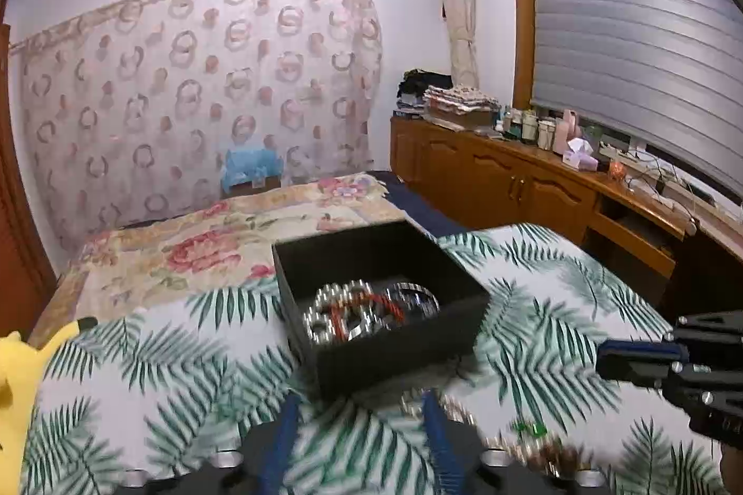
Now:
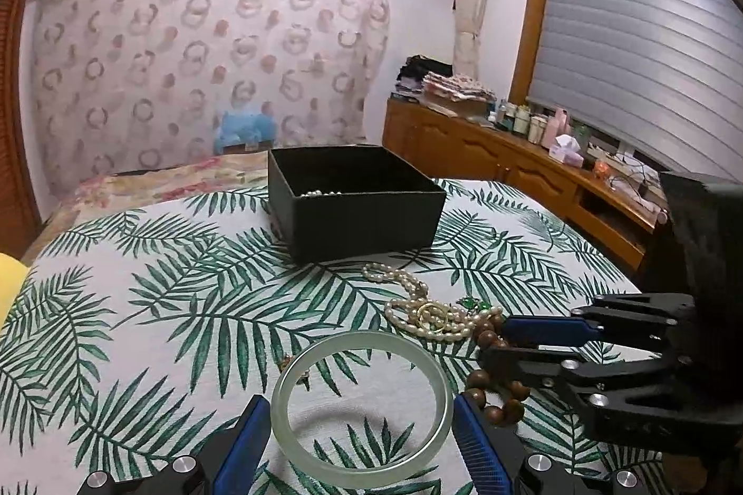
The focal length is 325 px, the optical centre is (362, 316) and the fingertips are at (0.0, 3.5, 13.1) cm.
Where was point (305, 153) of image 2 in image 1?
[314, 243]
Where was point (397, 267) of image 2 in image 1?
[438, 389]
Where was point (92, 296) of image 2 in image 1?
[106, 444]
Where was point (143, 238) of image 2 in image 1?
[147, 363]
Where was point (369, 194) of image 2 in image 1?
[405, 325]
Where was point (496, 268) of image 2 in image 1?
[544, 362]
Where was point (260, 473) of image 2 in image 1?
out of view
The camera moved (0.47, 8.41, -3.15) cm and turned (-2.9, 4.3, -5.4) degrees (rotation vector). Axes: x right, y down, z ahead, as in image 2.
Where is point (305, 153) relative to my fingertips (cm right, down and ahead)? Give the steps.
In image 1: (314, 243)
Lens distortion: too large to triangulate
Depth: about 29.8 cm
Right of the camera: about -5.8 cm
Down from the camera: about -16.6 cm
Offset = (right, down, depth) - fingertips = (-5.8, -16.6, 29.8) - (0.0, 3.5, 13.1) = (-5.8, -20.1, 16.7) cm
Would the fingertips close on that exact spot? no
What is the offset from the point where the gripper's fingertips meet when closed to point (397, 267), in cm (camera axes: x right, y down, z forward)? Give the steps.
In image 1: (438, 389)
Lens distortion: small
Corrected for the turn = (438, 389) rotated by (2.9, -4.3, 5.4) degrees = (406, 377)
Parallax in y = 377 - 267 = 110 px
Pixels from centre = 377 - 316 = 61 px
Depth = (focal length * move down - pixels from centre * move ahead) / parallax = (325 * 8.41 - 61 * (-3.15)) / 110 = (2733.25 - (-192.15)) / 110 = 2925.4 / 110 = 26.6 cm
Right of the camera = (x - centre x) * depth / focal length = (397 - 362) * 26.6 / 325 = 2.9 cm
Down from the camera = (y - centre y) * depth / focal length = (267 - 316) * 26.6 / 325 = -4.0 cm
Offset = (right, down, depth) - fingertips = (2.9, -4.0, 26.6) - (0.0, 3.5, 13.1) = (2.9, -7.5, 13.5) cm
Would the fingertips close on that exact spot? no
